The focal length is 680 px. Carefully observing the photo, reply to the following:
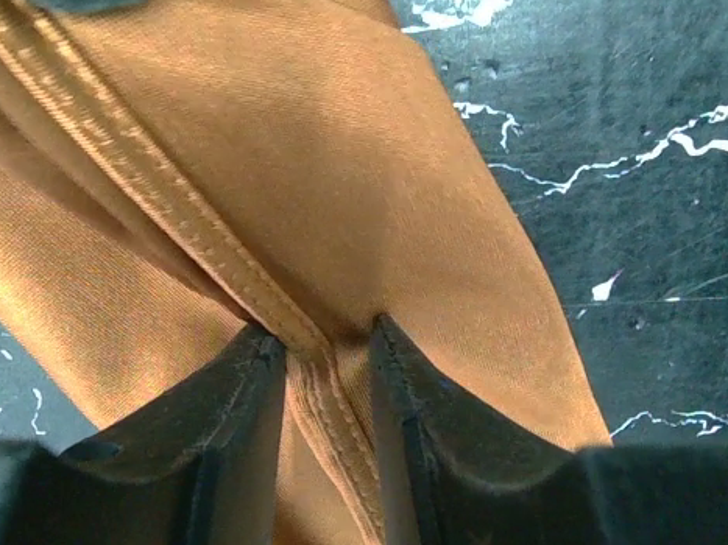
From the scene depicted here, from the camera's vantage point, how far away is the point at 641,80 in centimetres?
13.9

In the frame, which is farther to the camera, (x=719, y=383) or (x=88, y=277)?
(x=719, y=383)

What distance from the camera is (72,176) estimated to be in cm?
11.9

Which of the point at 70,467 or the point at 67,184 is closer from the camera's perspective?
the point at 70,467

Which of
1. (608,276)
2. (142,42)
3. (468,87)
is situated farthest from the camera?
(608,276)

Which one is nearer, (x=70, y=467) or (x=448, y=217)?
(x=70, y=467)

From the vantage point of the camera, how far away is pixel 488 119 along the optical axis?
0.139 meters

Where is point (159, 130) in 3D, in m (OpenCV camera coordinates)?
(-0.037, -0.026, 0.119)

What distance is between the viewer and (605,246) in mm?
154

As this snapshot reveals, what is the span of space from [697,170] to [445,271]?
0.198ft

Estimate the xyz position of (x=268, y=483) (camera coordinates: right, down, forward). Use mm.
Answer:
(-17, 38, 123)

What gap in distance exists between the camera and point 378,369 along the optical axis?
0.409 ft

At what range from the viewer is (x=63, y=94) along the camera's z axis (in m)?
0.113

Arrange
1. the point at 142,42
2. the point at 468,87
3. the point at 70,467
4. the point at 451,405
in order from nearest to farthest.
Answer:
the point at 70,467, the point at 451,405, the point at 142,42, the point at 468,87

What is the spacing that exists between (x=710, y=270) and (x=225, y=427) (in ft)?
0.410

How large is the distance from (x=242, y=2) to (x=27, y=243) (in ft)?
0.201

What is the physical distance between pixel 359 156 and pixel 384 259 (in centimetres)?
2.3

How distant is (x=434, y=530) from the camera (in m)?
0.066

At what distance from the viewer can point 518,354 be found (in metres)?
0.155

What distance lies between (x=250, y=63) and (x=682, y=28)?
87 mm

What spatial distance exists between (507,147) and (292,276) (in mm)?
53

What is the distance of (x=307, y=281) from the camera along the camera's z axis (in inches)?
5.36

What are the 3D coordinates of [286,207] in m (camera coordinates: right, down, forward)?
(-0.015, -0.012, 0.128)
